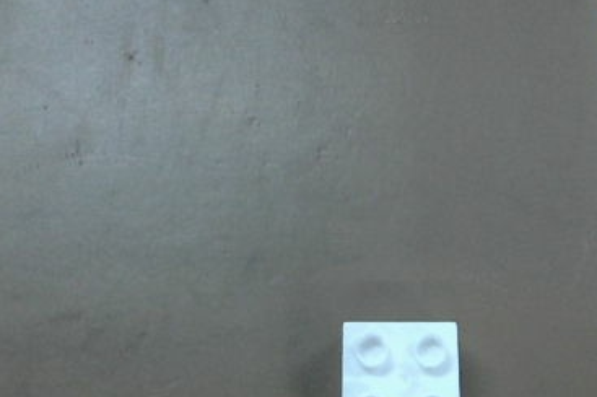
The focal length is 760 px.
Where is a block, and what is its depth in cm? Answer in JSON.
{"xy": [400, 371], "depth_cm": 20.5}
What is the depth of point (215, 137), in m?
0.25
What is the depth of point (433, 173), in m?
0.24
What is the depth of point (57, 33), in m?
0.27
